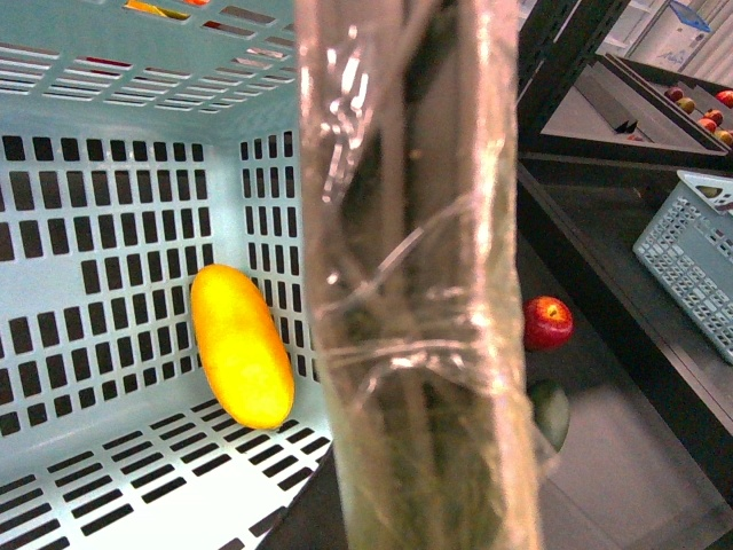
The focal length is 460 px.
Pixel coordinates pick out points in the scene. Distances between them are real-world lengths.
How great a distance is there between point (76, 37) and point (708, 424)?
84.1 cm

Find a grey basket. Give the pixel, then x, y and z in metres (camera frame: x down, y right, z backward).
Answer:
(699,251), at (-0.058, 0.652, -0.885)

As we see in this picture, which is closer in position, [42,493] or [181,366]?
[42,493]

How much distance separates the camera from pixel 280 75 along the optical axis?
0.231 m

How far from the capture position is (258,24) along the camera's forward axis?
180 mm

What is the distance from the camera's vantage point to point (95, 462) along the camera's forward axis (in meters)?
0.272

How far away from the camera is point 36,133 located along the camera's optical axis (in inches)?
9.80

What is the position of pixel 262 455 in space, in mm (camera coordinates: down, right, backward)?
(109, -64, -284)

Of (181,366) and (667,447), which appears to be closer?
(181,366)

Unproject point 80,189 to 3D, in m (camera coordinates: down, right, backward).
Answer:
(-0.055, -0.171, -0.271)

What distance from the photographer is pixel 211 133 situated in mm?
312

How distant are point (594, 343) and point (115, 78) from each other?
0.806 metres

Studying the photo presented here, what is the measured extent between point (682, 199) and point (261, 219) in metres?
0.926

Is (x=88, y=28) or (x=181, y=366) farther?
(x=181, y=366)

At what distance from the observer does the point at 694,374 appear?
0.701 metres

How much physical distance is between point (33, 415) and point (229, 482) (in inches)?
5.15

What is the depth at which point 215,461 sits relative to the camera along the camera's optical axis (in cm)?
27.6

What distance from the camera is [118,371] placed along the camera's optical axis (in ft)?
1.003
